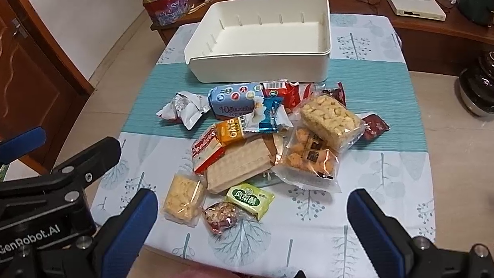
### Would a person carrying the white bin @ (250, 40) over to the wooden sideboard @ (434, 47) have to move it toward the right or the left side of the photo?
Right.

### camera frame: the location of the white bin @ (250, 40) relative to the green packet @ (254, 200), as left/right, up/down, forward/back distances?
Left by 0.3 inches, then up by 13.2 inches, then forward by 10.3 inches.

### Please state whether the wooden sideboard @ (434, 47) is down or up from the green packet in the image frame.
Up.

### Destination is the wooden sideboard @ (434, 47). Moving the white bin @ (250, 40) there: closer to the camera or farther from the camera?
Farther.

